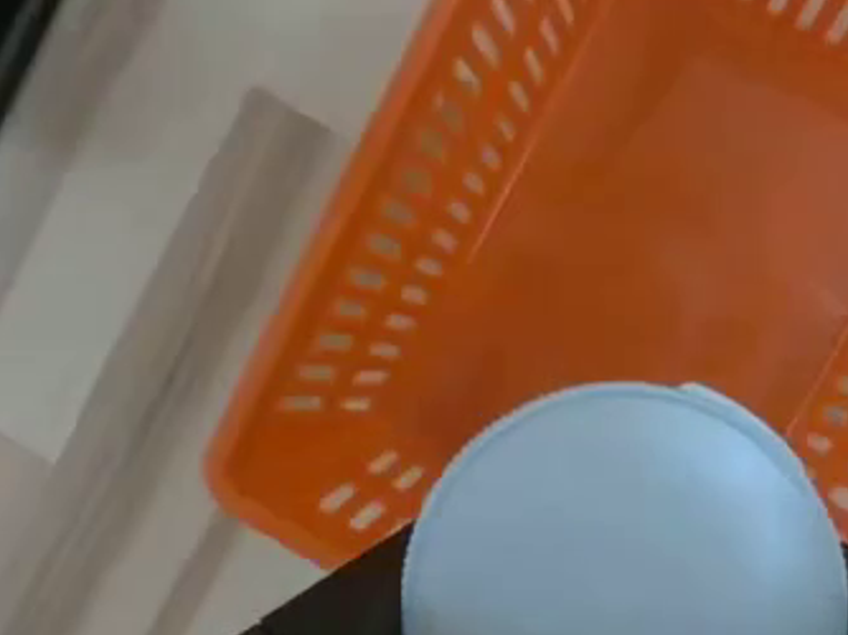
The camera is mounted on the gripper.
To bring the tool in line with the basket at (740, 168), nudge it right.
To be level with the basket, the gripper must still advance four inches.
